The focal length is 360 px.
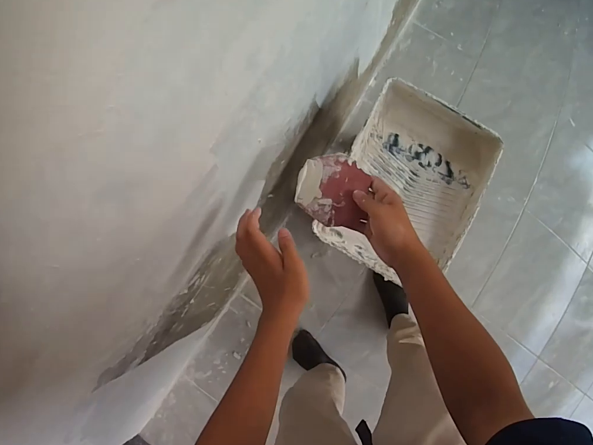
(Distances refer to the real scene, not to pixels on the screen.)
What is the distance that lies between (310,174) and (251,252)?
0.14 metres

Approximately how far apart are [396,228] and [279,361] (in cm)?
21.0

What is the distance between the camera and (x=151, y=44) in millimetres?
211

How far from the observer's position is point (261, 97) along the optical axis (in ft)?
1.45

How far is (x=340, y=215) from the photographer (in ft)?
1.65

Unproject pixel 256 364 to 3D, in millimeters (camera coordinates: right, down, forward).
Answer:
(-42, 165, 394)

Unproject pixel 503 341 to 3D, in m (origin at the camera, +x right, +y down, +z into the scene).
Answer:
(0.751, 0.424, 1.084)

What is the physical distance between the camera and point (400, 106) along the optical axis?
733mm

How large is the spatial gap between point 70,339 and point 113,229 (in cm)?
16.2

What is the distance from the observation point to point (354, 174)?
500 millimetres

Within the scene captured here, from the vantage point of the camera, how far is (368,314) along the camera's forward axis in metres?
1.15

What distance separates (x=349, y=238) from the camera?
71.1 cm

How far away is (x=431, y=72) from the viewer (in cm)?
117.3

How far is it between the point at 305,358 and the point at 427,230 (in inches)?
26.77

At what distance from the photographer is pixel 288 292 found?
0.43 meters

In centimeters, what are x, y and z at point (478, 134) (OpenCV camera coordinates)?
(38.7, -17.5, 67.0)

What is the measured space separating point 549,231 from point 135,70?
1.38m

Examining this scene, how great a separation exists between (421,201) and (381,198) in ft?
0.89
